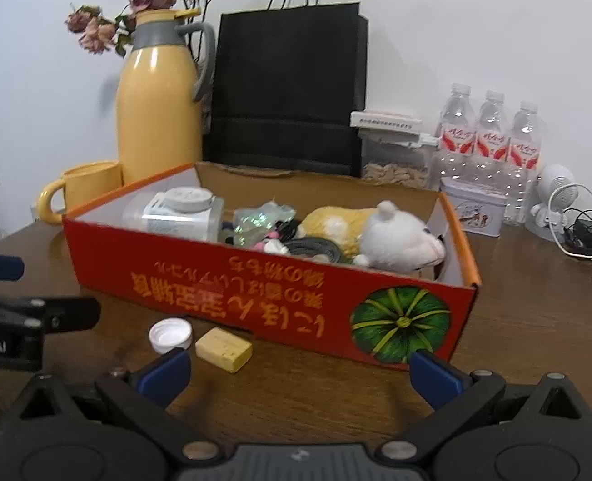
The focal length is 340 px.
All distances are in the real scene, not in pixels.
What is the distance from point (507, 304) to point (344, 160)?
0.320 metres

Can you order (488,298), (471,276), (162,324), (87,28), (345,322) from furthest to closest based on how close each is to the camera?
1. (87,28)
2. (488,298)
3. (162,324)
4. (345,322)
5. (471,276)

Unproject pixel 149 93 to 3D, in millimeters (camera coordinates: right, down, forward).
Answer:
(-208, -215, 420)

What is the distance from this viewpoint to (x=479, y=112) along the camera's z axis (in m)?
0.499

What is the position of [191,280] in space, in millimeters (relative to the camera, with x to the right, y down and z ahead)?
(-71, 26, 221)

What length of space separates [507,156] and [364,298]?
462 mm

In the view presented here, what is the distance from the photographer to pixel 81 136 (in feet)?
2.717

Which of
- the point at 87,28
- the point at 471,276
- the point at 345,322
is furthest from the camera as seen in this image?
the point at 87,28

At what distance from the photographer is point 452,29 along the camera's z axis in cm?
46.6

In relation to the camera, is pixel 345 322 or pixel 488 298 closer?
pixel 345 322

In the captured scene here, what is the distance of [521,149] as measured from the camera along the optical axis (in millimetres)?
460

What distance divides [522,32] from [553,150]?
227mm

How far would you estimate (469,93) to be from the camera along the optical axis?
47.3 cm

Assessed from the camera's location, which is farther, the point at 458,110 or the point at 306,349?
the point at 458,110

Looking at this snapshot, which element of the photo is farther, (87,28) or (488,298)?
(87,28)

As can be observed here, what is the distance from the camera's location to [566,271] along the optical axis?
0.357 meters

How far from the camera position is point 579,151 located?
45.1 cm

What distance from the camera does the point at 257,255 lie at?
0.641 ft

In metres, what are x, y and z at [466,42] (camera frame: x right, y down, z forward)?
(0.296, -0.358, 0.466)

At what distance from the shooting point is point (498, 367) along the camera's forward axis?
0.201 meters

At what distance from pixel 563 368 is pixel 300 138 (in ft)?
1.536

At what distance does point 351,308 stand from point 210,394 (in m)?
0.098

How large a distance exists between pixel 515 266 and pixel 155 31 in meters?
0.596
